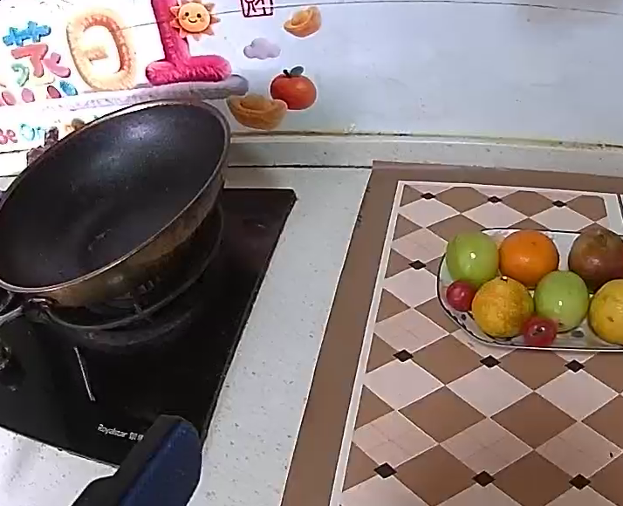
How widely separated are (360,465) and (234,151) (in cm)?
49.5

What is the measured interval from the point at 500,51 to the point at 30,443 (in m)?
0.700

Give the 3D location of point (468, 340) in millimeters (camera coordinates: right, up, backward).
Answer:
(154, -87, -508)

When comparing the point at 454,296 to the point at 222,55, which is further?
the point at 222,55

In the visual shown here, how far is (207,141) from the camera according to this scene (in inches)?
23.36

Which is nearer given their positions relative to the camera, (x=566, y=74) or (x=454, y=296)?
(x=454, y=296)

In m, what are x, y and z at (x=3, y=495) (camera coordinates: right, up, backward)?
(-0.347, -0.251, -0.469)

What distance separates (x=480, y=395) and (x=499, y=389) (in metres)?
0.019

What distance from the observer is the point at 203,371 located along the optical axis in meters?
0.535

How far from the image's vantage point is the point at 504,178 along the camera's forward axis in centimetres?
67.0

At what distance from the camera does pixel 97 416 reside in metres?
0.518

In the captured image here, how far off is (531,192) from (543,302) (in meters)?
0.231

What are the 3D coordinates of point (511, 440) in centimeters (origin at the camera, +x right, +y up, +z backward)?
(17.1, -16.6, -42.6)

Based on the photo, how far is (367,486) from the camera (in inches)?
16.71

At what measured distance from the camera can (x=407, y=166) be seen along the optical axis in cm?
71.9

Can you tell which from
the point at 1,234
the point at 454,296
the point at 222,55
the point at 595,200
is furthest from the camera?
the point at 222,55

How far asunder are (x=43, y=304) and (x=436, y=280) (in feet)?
1.344

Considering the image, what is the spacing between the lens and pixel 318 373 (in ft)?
1.691

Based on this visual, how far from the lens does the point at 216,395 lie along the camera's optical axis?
513 millimetres

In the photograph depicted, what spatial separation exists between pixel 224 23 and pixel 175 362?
0.415 meters

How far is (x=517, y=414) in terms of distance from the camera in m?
0.441

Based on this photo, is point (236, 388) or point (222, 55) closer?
point (236, 388)

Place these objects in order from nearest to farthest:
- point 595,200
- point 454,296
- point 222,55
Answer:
point 454,296, point 595,200, point 222,55
